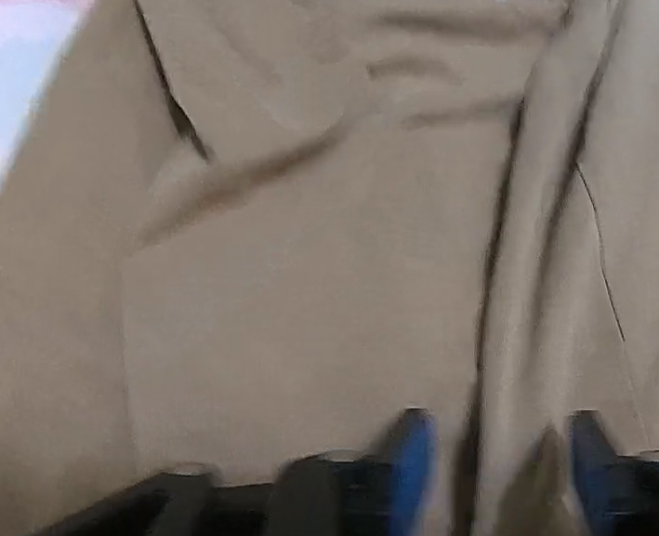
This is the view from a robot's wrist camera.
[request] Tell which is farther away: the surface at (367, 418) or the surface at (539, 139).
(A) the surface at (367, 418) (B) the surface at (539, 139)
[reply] B
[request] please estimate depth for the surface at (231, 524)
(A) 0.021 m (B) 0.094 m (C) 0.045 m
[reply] B
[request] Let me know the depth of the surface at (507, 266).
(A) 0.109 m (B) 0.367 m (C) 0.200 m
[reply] C
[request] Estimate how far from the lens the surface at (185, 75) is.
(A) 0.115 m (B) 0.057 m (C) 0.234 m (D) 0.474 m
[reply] C
